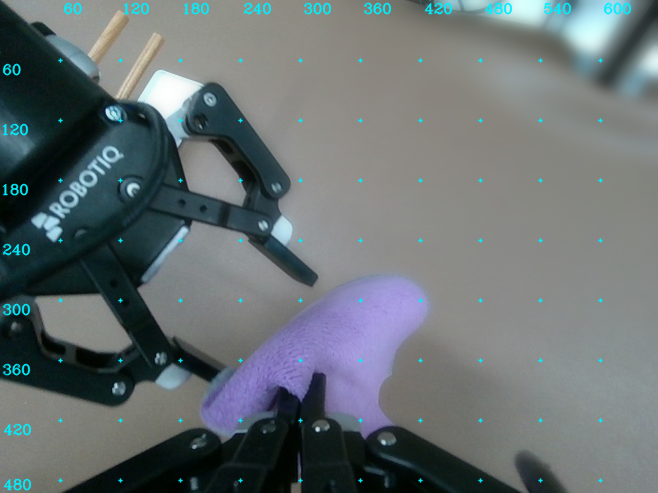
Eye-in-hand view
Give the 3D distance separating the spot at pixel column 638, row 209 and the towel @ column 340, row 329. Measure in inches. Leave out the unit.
17.3

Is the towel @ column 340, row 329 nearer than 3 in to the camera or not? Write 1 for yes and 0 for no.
0

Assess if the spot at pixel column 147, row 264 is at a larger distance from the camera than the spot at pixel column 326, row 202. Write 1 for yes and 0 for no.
0

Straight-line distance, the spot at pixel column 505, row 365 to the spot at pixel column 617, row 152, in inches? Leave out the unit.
10.9

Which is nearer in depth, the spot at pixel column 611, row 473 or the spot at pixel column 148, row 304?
spot at pixel column 611, row 473

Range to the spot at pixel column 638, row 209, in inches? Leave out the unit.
17.1

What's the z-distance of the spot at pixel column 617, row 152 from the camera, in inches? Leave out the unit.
17.9

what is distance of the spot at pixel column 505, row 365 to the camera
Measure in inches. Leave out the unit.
16.7

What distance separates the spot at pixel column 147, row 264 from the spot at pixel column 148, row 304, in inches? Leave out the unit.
16.5

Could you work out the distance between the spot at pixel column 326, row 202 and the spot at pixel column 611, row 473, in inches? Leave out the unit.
16.3

